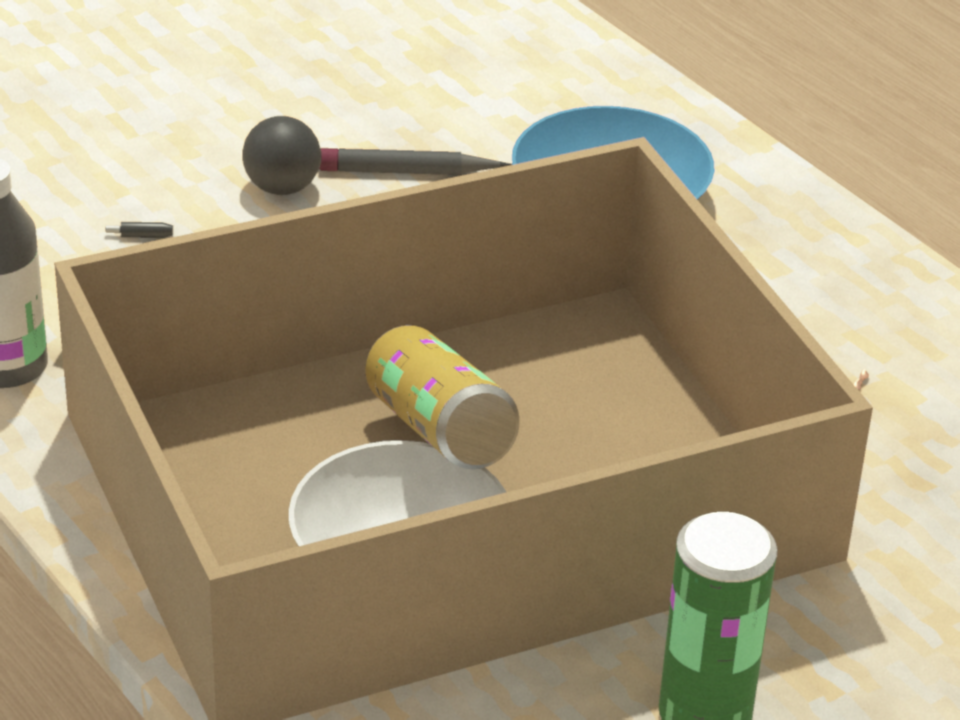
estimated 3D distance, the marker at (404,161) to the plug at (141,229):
0.20 m
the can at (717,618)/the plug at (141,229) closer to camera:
The can
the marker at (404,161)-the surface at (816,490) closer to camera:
The surface at (816,490)
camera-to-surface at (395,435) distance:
1.58 m
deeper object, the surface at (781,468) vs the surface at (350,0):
The surface at (350,0)
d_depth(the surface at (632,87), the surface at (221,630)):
0.59 m
